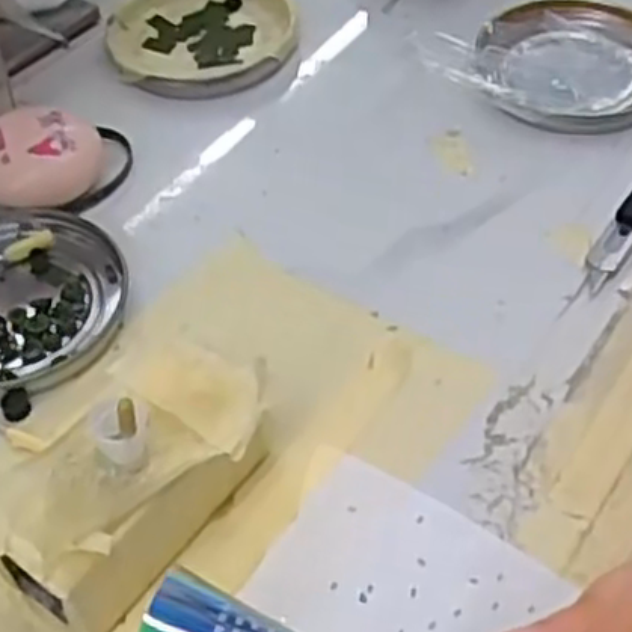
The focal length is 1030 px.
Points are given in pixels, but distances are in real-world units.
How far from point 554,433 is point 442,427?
0.108ft

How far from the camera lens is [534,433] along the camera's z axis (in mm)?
308

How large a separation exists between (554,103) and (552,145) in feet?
0.059

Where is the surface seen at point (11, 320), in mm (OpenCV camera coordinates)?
(-102, 2, 342)

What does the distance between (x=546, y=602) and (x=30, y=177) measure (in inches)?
8.93

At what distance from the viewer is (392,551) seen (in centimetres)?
28.3

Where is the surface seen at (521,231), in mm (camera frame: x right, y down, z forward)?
(73, -30, 367)

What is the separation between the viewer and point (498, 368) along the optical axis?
1.065ft

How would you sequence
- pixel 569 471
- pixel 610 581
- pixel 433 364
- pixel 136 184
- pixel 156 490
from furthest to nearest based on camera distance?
pixel 136 184
pixel 433 364
pixel 569 471
pixel 156 490
pixel 610 581

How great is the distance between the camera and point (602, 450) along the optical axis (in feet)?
0.989

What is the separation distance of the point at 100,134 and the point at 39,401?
0.127 metres

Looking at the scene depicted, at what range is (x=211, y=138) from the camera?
1.316ft

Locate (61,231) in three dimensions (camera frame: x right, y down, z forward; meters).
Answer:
(-0.092, -0.030, 0.371)

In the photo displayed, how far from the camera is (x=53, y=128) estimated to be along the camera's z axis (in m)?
0.374

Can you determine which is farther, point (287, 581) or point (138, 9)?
point (138, 9)

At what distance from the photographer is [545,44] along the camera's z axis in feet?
1.427

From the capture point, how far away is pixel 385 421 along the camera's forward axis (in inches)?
12.33

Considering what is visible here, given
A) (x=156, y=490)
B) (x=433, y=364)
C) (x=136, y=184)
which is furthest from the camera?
(x=136, y=184)

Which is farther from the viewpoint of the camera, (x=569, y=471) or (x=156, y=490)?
(x=569, y=471)

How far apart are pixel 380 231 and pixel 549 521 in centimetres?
12.9

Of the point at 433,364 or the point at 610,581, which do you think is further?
the point at 433,364

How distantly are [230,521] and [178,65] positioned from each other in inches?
8.63

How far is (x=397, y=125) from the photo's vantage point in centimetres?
39.9
